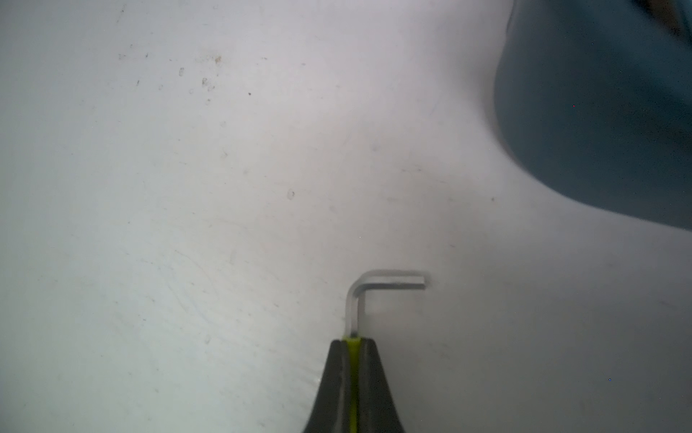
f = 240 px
farther one between the surface at (528,294) and the surface at (210,117):
the surface at (210,117)
farther one between the surface at (366,396) and the surface at (303,354):
the surface at (303,354)
farther one between the surface at (91,370) and the surface at (601,209):
the surface at (91,370)
